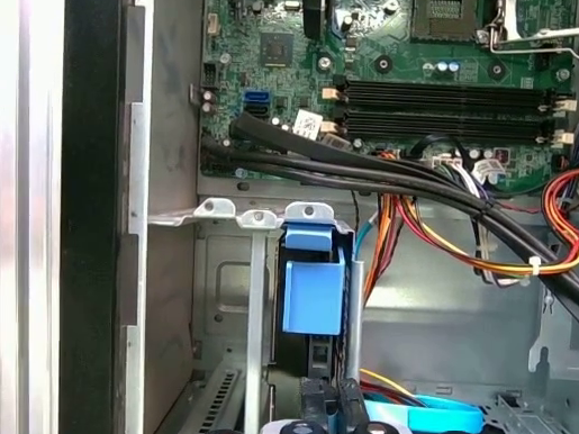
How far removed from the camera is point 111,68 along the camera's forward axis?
14.4 centimetres

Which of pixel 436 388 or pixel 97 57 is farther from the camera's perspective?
pixel 436 388

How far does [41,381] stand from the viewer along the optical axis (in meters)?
0.336

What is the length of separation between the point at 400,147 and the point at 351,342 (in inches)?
6.30

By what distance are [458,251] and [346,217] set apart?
9.5 centimetres

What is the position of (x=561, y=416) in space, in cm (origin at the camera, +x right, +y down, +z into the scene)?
(18.0, 13.2, 28.4)

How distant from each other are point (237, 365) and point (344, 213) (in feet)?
0.439

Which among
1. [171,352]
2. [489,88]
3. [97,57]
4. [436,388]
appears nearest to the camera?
[97,57]

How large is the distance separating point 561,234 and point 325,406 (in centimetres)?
18.5

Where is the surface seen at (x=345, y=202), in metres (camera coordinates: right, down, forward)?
(0.039, -0.010, 0.305)

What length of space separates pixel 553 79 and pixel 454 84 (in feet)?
0.219

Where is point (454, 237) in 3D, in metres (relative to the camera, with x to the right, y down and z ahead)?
(0.120, 0.015, 0.318)

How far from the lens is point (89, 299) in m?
0.149

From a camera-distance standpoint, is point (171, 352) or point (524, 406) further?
point (524, 406)

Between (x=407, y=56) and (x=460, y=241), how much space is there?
13.4 centimetres

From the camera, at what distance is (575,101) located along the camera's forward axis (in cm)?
27.2

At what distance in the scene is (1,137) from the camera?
0.327m

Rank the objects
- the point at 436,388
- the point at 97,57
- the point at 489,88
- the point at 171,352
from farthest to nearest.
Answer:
the point at 436,388 > the point at 489,88 > the point at 171,352 > the point at 97,57

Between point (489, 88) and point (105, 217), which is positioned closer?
point (105, 217)

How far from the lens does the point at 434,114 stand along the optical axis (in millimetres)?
290

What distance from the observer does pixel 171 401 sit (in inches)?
10.33

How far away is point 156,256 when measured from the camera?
9.24 inches

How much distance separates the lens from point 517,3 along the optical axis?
11.32 inches
